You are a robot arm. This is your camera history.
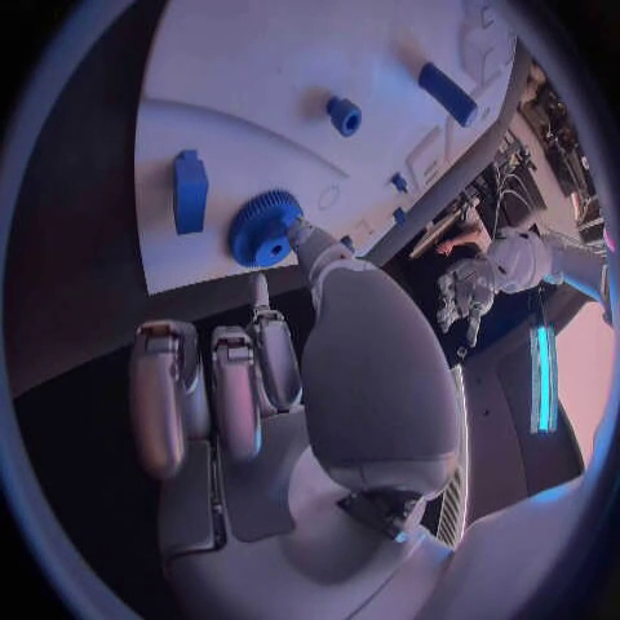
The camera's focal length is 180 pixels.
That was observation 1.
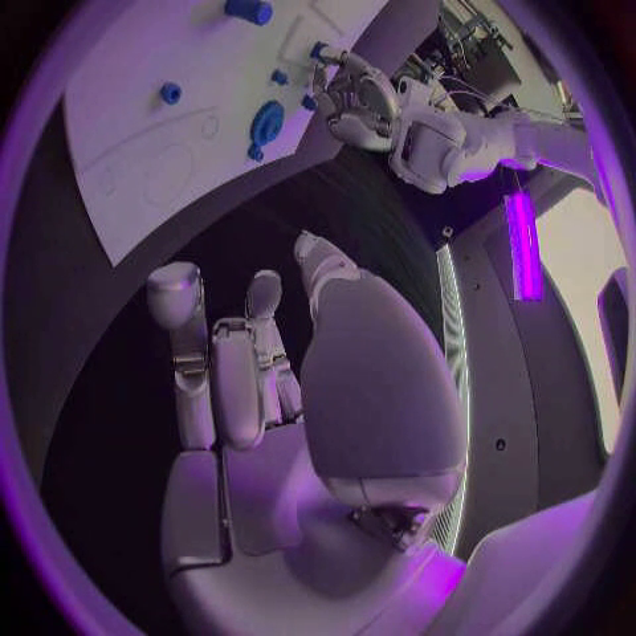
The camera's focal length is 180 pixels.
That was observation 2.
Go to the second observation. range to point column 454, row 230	2.11m
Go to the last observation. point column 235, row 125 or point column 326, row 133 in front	point column 235, row 125
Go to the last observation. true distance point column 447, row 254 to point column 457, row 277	0.55m
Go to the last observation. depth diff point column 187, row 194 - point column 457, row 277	-1.59m
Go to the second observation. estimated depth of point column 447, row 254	2.14m
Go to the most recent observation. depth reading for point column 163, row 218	0.16m
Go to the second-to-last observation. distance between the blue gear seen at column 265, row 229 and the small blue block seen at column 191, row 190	0.06m
